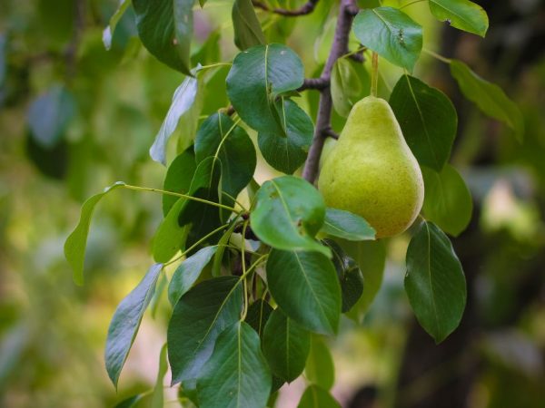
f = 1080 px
**Depth estimate for the green pear at [374, 170], please. In cm, please. Tell me briefly.**
Estimated at 67.6 centimeters.

**How long is the green leaf at [128, 323] physically? In cm, please. Tell me briefly.**
About 7.5 centimeters.

**Wider than 14 centimeters? I mean the green pear at [374, 170]. Yes or no?**
no

**Estimate the distance between the camera and the green leaf at [128, 323]. In cm, please. Tell me briefly.**
About 67.1 centimeters.

**How far is the pear stem at [374, 74] from where the picture was taken? In cm, please. Tell me briefly.**
About 72.3 centimeters from the camera.

